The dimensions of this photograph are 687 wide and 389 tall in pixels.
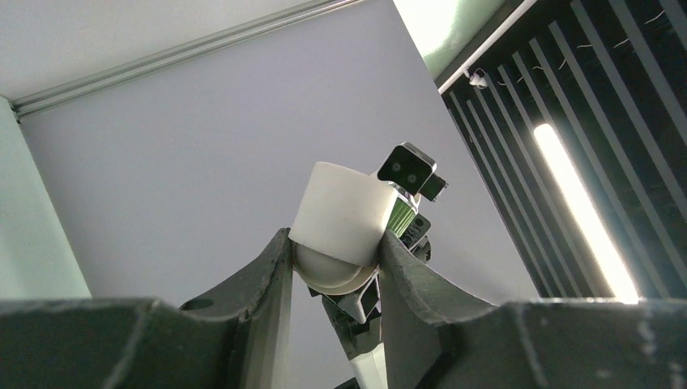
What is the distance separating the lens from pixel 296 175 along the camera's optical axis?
2.836 feet

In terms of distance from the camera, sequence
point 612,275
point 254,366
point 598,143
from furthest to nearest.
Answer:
point 612,275 → point 598,143 → point 254,366

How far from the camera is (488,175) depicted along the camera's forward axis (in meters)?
2.801

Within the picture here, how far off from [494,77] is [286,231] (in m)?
2.536

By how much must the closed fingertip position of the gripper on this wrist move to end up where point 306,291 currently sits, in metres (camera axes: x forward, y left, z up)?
(0.683, 0.092, -0.212)

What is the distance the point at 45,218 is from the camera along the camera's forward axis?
2.157 feet

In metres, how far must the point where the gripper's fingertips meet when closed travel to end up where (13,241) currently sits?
0.671

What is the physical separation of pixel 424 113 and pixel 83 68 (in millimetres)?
812

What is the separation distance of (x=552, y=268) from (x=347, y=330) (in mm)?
2650

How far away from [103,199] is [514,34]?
217.0 centimetres

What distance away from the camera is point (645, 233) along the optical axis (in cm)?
175.7

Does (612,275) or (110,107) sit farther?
(612,275)

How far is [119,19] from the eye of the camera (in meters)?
0.676

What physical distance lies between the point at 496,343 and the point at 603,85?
2134mm

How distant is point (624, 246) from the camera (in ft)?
6.209

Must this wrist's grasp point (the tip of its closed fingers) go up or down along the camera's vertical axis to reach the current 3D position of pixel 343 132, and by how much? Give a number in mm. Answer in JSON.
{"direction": "up", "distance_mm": 179}

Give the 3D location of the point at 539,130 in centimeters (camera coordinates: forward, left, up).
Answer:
(209.8, -117.6, 39.1)

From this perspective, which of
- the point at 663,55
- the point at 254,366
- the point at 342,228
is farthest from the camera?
the point at 663,55

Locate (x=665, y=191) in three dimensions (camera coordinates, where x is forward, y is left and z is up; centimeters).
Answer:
(162.7, -150.8, 1.7)

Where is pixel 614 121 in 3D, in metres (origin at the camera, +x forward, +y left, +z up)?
(1.669, -1.300, 0.359)

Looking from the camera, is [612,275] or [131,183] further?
[612,275]

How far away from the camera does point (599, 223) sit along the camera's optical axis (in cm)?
195.8

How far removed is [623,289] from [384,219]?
8.134 ft

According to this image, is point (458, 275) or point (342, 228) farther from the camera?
point (458, 275)

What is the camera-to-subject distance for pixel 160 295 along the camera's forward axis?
2.560ft

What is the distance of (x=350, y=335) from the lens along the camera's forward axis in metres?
0.381

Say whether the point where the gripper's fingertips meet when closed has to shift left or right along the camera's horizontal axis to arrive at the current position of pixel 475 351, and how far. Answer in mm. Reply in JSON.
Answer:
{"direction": "right", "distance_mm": 21}
